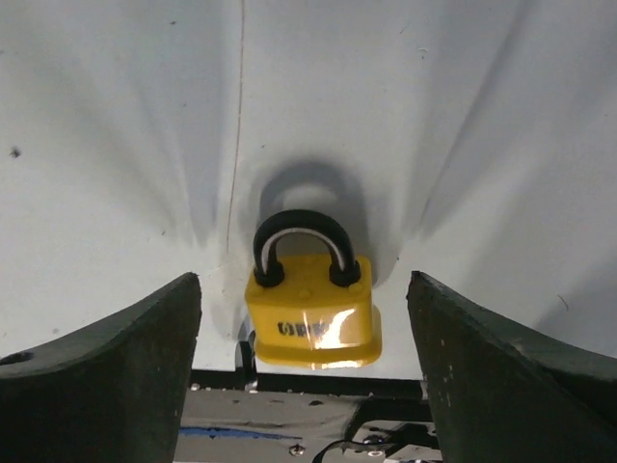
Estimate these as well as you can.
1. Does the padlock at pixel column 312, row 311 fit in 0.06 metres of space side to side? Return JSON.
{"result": true}
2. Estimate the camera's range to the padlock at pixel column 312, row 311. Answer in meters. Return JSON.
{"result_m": 0.137}
